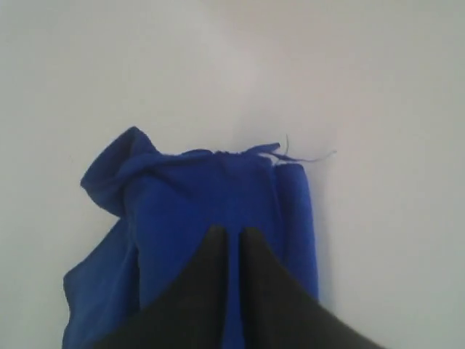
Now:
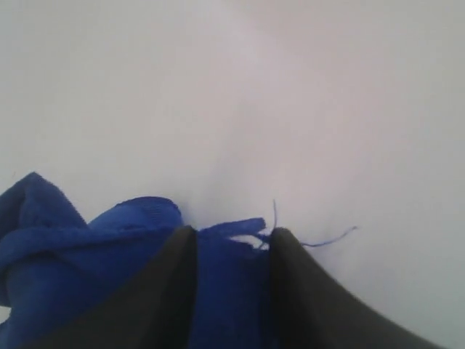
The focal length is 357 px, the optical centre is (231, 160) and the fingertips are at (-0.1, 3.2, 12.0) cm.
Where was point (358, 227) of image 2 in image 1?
[337, 149]
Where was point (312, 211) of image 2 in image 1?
[309, 143]
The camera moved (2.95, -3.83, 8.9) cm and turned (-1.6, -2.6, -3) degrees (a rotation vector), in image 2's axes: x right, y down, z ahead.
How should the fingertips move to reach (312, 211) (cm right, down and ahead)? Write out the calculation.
Same point in image 1: (309, 143)
Lens distortion: small
Without the rotation = (309, 143) rotated by (1.6, 2.6, 3) degrees = (327, 137)
Disparity in y = 137 − 211 = -74 px
Pixels from centre = 137 − 160 = -23 px
Depth = (focal length × move down − pixels from centre × move ahead) ÷ disparity = (357 × (-3.83) − (-23) × 8.9) ÷ (-74) = (-1367.31 − (-204.7)) ÷ (-74) = -1162.61 ÷ (-74) = 15.7 cm
Right of the camera = (x − centre x) × depth ÷ focal length = (312 − 231) × 15.7 ÷ 357 = 3.6 cm
Down from the camera = (y − centre y) × depth ÷ focal length = (211 − 160) × 15.7 ÷ 357 = 2.2 cm
From the fingertips = (right, down, depth) − fingertips = (3.6, 2.2, 15.7) − (-0.1, 3.2, 12.0) = (3.7, -1.0, 3.7) cm
Is that point where the fingertips would close? no
